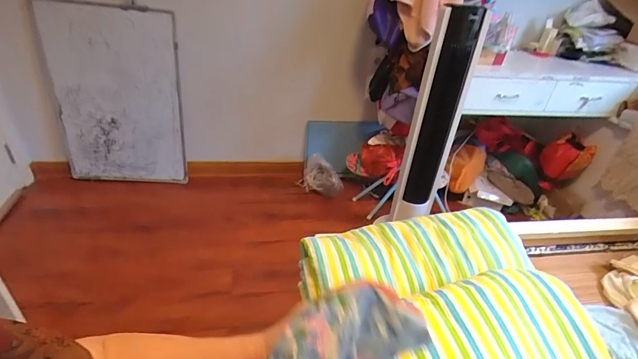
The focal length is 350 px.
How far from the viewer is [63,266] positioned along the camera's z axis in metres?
1.64

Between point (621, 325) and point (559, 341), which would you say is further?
point (621, 325)

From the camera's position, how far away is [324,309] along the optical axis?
0.31 metres

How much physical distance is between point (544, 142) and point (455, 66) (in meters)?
0.89

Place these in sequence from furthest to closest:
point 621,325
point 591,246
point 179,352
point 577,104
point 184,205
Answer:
point 184,205
point 577,104
point 591,246
point 621,325
point 179,352

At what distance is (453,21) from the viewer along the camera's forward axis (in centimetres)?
114.6

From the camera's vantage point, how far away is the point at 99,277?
161.5cm

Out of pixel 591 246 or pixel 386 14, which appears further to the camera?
pixel 386 14

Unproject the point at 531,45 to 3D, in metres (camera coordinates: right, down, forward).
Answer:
(1.172, -0.739, 1.906)

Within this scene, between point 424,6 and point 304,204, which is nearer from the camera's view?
point 424,6

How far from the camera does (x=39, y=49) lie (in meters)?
1.79

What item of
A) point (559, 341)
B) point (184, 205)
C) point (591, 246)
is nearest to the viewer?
point (559, 341)

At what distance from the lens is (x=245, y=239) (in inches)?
64.50

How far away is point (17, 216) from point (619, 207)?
303.0 cm

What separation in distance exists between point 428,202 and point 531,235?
51.7 cm

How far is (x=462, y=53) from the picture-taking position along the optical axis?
1.23 m

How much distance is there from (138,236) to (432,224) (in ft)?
4.83

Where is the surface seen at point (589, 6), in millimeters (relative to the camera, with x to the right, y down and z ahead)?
(1377, -878, 1758)

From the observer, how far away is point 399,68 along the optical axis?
1.64 meters

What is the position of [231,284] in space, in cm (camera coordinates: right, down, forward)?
(-38.5, 46.2, 152.8)

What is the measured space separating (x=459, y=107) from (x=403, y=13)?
0.45m

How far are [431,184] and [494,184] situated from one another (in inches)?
30.07

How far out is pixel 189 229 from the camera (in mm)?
1756
